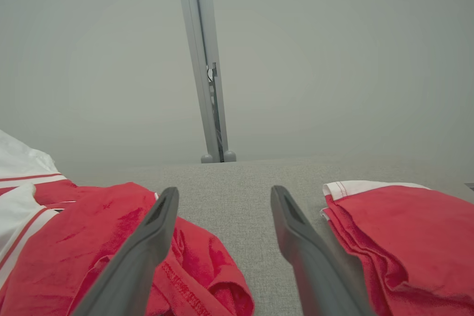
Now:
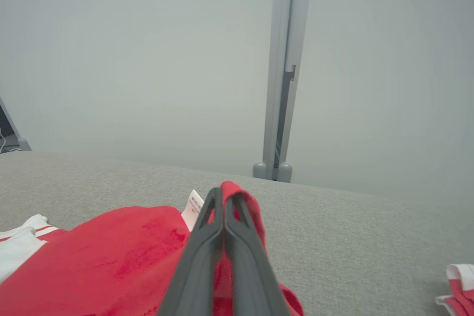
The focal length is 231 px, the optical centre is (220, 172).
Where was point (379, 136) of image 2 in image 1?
[299, 113]
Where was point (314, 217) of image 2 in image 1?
[237, 180]
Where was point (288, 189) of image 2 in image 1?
[220, 166]
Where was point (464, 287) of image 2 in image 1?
[334, 198]
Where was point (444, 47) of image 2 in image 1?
[330, 30]
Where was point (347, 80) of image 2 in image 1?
[261, 69]
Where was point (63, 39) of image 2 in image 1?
out of view
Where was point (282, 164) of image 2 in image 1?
[226, 153]
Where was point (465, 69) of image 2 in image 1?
[351, 45]
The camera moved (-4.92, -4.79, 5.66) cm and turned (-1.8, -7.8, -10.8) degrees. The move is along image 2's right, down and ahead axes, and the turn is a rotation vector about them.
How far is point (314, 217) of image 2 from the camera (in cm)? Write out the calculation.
Match in image 1: (237, 180)
Lens distortion: small
With the camera's turn undone = (237, 180) rotated by (1.8, 7.8, 10.8) degrees = (268, 179)
Shift in x = 268 − 314 = -46 px
Pixels from centre = 268 − 220 = 48 px
Depth = (focal length × move right − pixels from centre × move ahead) ÷ shift = (231 × (-4.92) − 48 × 5.66) ÷ (-46) = (-1136.52 − 271.68) ÷ (-46) = -1408.2 ÷ (-46) = 30.6 cm
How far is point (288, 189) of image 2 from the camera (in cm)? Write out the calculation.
Match in image 1: (220, 166)
Lens distortion: small
With the camera's turn undone = (220, 166) rotated by (1.8, 7.8, 10.8) degrees = (253, 162)
Shift in x = 253 − 288 = -35 px
Pixels from centre = 253 − 220 = 33 px
Depth = (focal length × move right − pixels from centre × move ahead) ÷ shift = (231 × (-4.92) − 33 × 5.66) ÷ (-35) = (-1136.52 − 186.78) ÷ (-35) = -1323.3 ÷ (-35) = 37.8 cm
